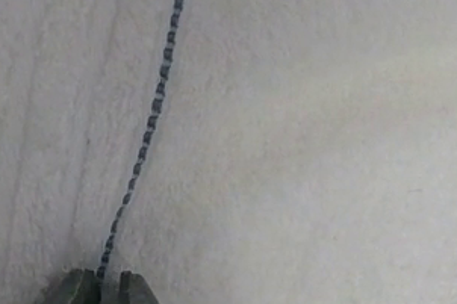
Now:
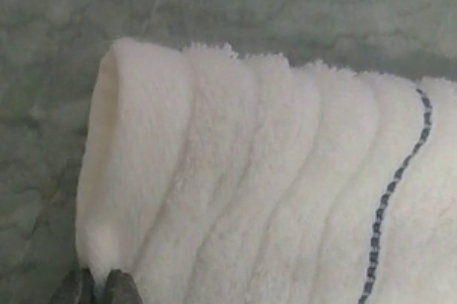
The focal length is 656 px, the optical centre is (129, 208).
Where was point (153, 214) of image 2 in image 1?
out of view
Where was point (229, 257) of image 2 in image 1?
out of view
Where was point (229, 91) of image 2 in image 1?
out of view
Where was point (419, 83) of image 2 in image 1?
out of view
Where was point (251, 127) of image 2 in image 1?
out of view
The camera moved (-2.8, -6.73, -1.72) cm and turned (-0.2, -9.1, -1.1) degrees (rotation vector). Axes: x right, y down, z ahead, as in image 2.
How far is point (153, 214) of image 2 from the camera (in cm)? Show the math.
Same point in image 1: out of view, so can't triangulate
Depth by eye ≈ 15.0 cm
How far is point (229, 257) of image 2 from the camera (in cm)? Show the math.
Same point in image 1: out of view, so can't triangulate
Depth by eye ≈ 15.3 cm
